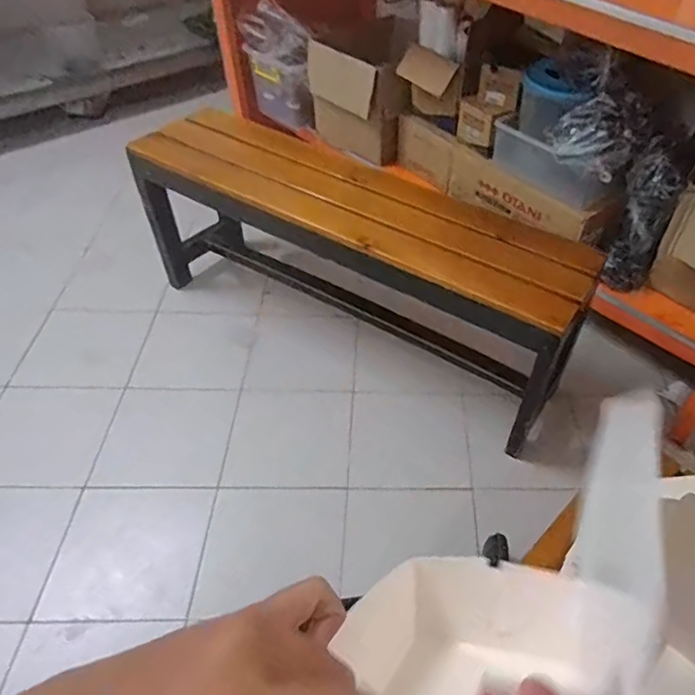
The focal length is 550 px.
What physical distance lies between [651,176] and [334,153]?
2.733 feet

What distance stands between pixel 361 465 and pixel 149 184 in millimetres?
900

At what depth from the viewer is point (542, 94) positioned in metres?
1.451

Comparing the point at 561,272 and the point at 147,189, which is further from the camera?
the point at 147,189

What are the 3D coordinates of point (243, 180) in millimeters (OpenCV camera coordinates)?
(-257, -432, 1551)

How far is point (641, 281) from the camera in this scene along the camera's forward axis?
140.0 cm

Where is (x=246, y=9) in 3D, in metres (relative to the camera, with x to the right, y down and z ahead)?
(-0.311, -1.096, 1.976)

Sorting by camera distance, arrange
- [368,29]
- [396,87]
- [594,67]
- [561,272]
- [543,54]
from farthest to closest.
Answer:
[368,29]
[396,87]
[543,54]
[594,67]
[561,272]

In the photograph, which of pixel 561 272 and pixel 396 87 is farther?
pixel 396 87

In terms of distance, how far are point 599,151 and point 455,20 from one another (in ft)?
2.032

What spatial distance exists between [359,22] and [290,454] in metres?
1.663

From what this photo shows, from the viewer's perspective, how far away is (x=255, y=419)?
1.474 m

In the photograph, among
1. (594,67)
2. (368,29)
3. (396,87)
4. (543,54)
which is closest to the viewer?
(594,67)

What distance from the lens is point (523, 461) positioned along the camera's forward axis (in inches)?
49.76

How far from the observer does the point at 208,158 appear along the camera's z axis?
5.033ft

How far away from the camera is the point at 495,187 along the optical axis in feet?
5.323

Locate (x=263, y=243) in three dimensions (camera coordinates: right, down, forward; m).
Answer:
(-0.260, -0.335, 1.925)

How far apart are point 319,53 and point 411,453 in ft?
4.511

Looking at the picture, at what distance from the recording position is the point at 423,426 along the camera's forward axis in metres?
1.403

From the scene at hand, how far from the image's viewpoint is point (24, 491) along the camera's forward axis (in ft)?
4.447

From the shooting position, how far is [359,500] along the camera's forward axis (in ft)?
4.149

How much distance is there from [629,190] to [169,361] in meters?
1.335

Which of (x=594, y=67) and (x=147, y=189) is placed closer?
(x=594, y=67)
